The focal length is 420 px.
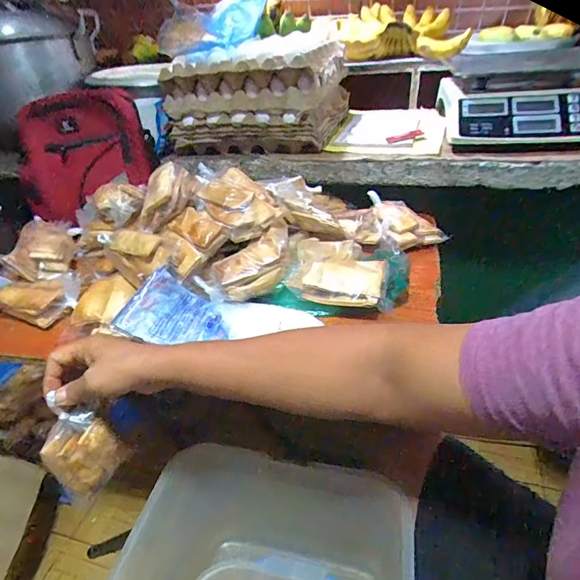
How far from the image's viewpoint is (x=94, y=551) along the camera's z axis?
101.4cm

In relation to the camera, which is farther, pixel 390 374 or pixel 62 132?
pixel 62 132

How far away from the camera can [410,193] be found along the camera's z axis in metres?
0.706

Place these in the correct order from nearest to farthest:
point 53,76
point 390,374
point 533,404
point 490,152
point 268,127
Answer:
1. point 533,404
2. point 390,374
3. point 490,152
4. point 268,127
5. point 53,76

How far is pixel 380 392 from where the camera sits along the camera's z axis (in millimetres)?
372

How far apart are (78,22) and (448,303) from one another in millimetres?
917

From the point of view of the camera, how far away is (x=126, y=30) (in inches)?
40.47

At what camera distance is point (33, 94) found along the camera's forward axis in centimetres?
90.4

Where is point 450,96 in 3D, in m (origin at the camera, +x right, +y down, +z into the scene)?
(0.307, -0.369, 0.811)

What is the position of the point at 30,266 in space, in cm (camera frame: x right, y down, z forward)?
(-37.2, -3.4, 59.3)

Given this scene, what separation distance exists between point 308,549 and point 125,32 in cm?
120.3

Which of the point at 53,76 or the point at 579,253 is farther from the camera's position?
the point at 53,76

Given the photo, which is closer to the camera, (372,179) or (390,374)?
(390,374)

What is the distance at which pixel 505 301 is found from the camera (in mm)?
775

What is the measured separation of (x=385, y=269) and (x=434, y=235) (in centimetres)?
15.8

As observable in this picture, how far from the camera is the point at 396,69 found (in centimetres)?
88.3

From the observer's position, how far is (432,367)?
0.357 m

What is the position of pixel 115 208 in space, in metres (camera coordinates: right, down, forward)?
(-0.238, -0.111, 0.567)

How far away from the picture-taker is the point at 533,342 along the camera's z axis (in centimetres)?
26.9

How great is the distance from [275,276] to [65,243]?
0.381 metres

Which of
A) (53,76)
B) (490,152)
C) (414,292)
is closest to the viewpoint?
(414,292)

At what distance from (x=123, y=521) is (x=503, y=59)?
130.9 centimetres

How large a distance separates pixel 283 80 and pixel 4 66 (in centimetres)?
63.3
